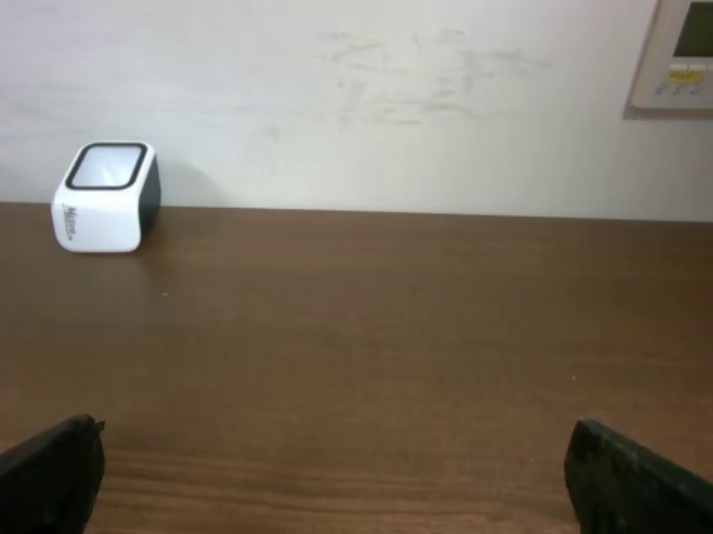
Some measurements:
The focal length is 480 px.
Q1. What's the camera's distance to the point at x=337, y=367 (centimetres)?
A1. 36.6 centimetres

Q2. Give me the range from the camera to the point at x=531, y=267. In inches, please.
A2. 20.5 inches

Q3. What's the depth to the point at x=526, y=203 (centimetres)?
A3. 63.8 centimetres

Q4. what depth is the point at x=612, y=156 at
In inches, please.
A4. 23.9 inches

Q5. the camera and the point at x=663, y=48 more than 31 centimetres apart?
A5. Yes

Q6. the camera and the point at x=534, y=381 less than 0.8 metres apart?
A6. Yes

